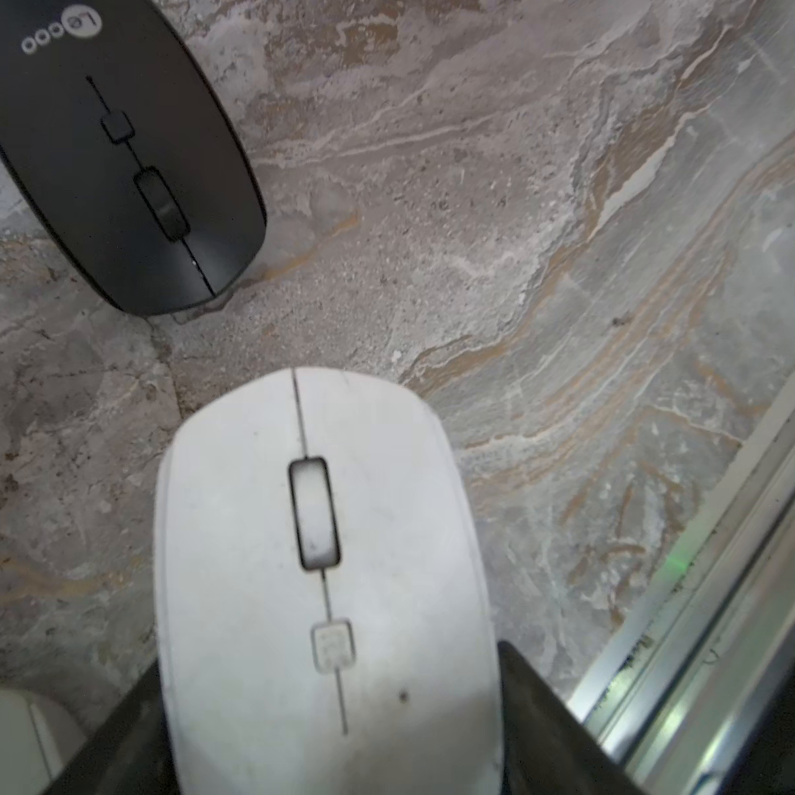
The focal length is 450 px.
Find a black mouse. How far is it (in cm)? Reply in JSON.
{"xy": [94, 97], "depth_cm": 10.8}
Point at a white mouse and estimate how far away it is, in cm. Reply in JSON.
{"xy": [311, 699], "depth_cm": 6.7}
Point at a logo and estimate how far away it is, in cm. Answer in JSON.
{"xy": [81, 28], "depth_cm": 10.8}
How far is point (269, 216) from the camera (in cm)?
14.3
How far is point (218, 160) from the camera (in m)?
0.121
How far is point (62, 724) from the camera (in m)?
0.110
